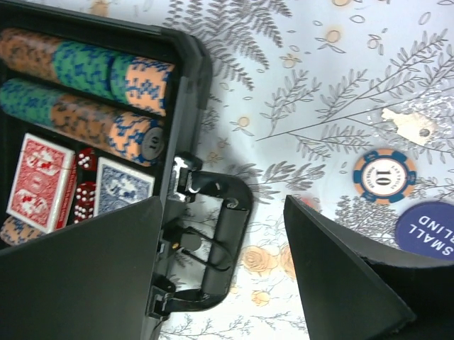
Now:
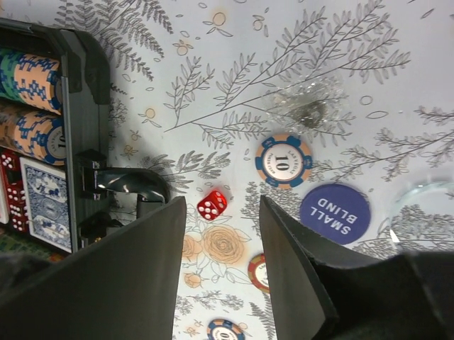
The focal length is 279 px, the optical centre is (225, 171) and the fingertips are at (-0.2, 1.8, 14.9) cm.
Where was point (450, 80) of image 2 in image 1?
out of view
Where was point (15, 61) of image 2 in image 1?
[128, 61]
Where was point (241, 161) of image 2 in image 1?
[336, 174]
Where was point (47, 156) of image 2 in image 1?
[140, 155]
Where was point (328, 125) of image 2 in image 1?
[438, 142]
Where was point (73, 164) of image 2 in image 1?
[172, 163]
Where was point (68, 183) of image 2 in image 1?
[161, 183]
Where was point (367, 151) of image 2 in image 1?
out of view
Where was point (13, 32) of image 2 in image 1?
[134, 35]
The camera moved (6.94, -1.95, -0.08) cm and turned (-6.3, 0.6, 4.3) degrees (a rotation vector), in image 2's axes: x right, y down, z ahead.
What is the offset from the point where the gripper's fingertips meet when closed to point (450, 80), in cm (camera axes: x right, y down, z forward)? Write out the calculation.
Same point in image 1: out of view, so can't triangulate
Depth by eye ≈ 15.2 cm
Right of the camera = (x - centre x) · depth / focal length = (450 - 225) · 15.2 / 279 = 12.3 cm
Down from the camera = (y - centre y) · depth / focal length = (80 - 171) · 15.2 / 279 = -5.0 cm
From the fingertips = (right, down, depth) - fingertips = (12.3, -5.0, 15.2) - (-0.2, 1.8, 14.9) = (12.5, -6.8, 0.3) cm
Between the fingers? no
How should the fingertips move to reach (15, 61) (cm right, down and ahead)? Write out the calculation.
Same point in image 1: (128, 61)
Lens distortion: small
With the camera's turn undone = (128, 61) rotated by (6.3, -0.6, -4.3) degrees = (110, 32)
Parallax in x = 110 - 15 = 95 px
Pixels from centre = 110 - 225 = -115 px
Depth = (focal length · move right - pixels from centre · move ahead) / parallax = (279 · 6.94 - (-115) · (-0.08)) / 95 = (1936.26 - 9.2) / 95 = 1927.06 / 95 = 20.3 cm
Right of the camera ≈ -15.5 cm
Down from the camera ≈ -8.1 cm
From the fingertips = (right, down, depth) - fingertips = (-15.5, -8.1, 20.3) - (-0.2, 1.8, 14.9) = (-15.3, -9.9, 5.4) cm
Between the fingers? no
